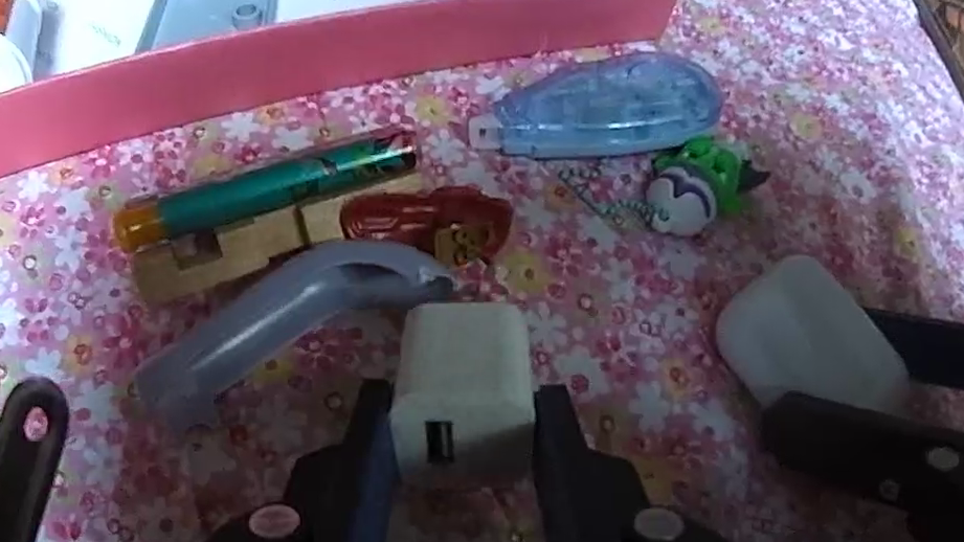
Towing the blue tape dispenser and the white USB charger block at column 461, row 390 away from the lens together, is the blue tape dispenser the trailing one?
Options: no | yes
no

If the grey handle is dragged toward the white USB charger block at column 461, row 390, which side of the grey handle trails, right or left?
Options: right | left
left

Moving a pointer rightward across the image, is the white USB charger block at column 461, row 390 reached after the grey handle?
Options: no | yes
yes

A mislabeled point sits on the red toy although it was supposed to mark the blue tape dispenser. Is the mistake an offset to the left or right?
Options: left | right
left

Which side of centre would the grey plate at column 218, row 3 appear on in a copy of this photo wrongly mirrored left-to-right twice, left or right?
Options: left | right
left

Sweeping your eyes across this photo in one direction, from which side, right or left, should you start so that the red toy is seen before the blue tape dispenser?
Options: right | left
left

